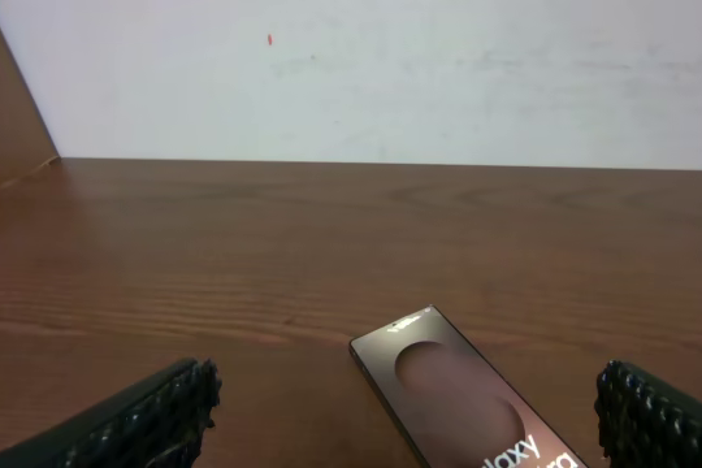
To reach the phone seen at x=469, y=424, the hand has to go right.
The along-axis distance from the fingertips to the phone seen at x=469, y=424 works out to 108 millimetres.
